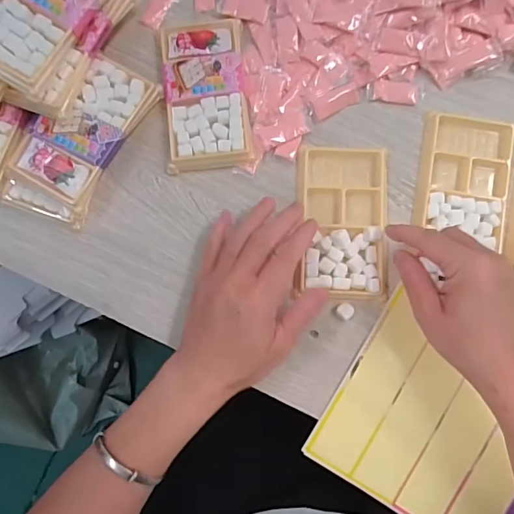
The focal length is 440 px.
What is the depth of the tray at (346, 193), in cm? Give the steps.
Opposite edges: (296, 187), (386, 187)
Real size ≈ 7.8 cm
Size in pixels = 386 − 296 = 90 px
Depth = focal length × real size / size in pixels = 440 × 7.8 / 90 = 38.1 cm
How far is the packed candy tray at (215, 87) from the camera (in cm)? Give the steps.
Opposite edges: (196, 24), (212, 169)
Real size ≈ 13.1 cm
Size in pixels = √((212 − 196)² + (169 − 24)²) = 146 px
Depth = focal length × real size / size in pixels = 440 × 13.1 / 146 = 39.5 cm
